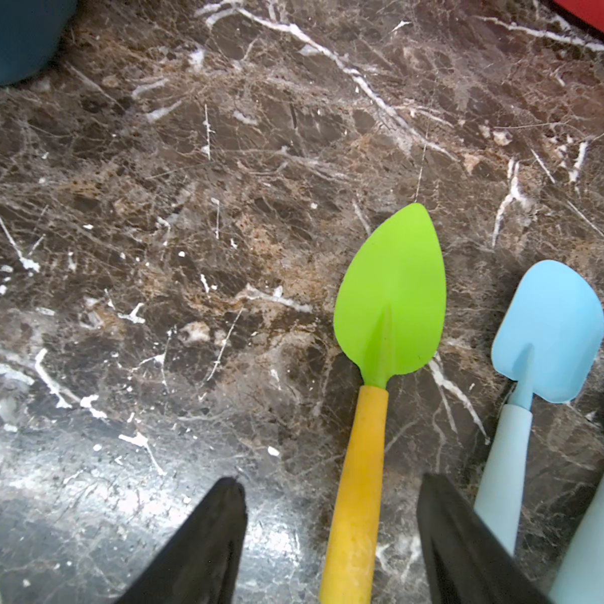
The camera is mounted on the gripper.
If the blue shovel at (550, 334) drifted to the left in the image and the green shovel at (389, 311) didn't move, would the two get closer horizontally?
A) yes
B) no
Answer:
A
If the wrist camera were rolled a full turn about its viewing axis before the shot, which side of the green shovel at (389, 311) would the blue shovel at (550, 334) appear on, left or right?
A) left
B) right
Answer:
B
